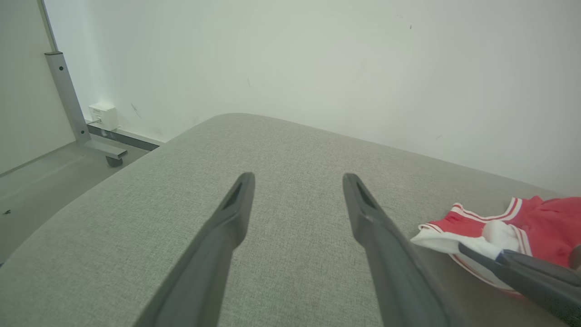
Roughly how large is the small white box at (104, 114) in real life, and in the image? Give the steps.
Real size ≈ 10.9 cm
Edge pixels: (101, 103), (108, 130)
Apparent size = √((108 - 101)² + (130 - 103)²) = 28 px
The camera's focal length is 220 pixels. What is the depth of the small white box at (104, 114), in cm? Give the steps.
Distance = focal length · real size / apparent size = 220 · 10.9 / 28 = 85.6 cm
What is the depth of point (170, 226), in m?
0.230
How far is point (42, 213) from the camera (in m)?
0.600
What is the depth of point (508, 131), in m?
0.567
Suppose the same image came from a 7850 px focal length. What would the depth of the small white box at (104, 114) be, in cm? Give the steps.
Distance = focal length · real size / apparent size = 7850 · 10.9 / 28 = 3055.9 cm
